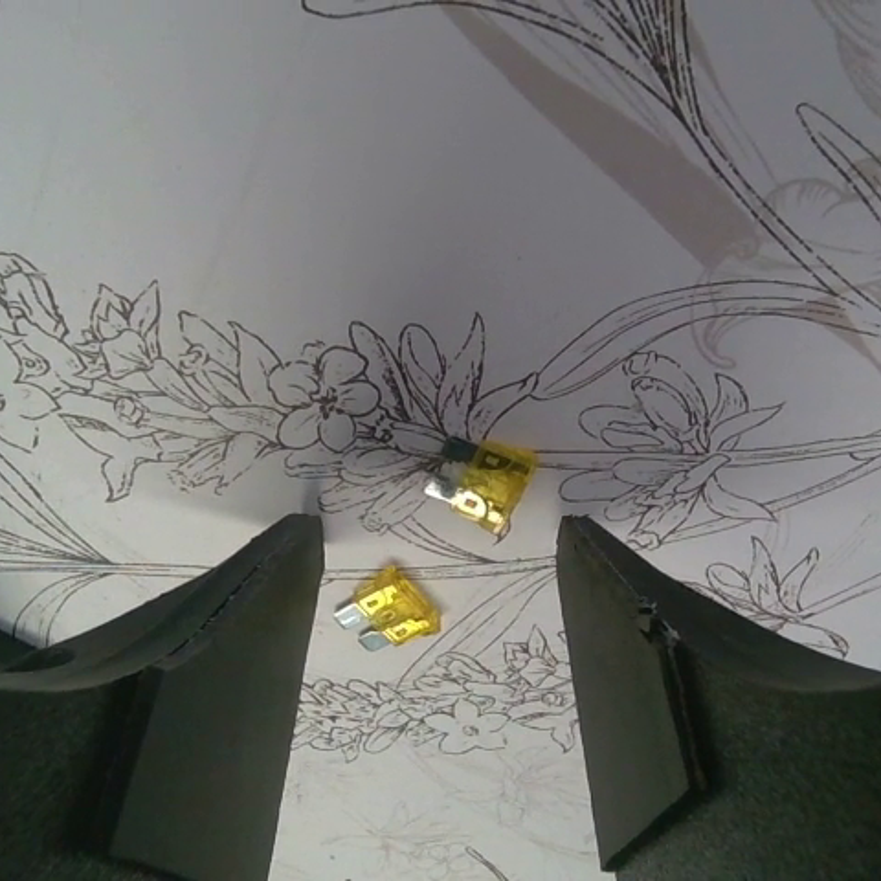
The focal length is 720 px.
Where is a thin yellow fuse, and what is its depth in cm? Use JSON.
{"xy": [393, 613], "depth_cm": 16.1}
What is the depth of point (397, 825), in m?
0.199
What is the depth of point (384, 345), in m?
0.134
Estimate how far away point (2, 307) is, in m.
0.126
